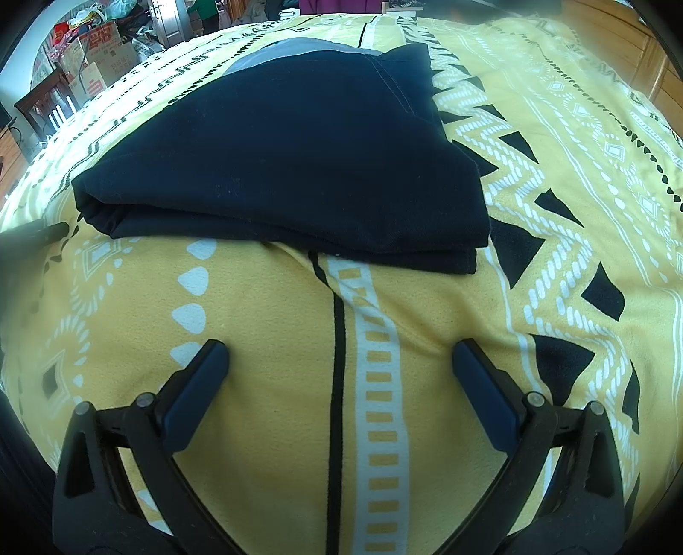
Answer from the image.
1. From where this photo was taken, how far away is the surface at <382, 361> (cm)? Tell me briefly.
About 9.1 centimetres from the camera.
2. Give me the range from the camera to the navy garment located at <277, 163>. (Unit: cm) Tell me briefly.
Estimated at 11.2 centimetres.
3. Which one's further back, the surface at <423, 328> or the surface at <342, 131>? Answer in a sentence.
I think the surface at <342, 131>.
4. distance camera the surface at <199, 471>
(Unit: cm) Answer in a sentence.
It's roughly 7.1 centimetres from the lens.
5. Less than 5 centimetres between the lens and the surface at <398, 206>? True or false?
False
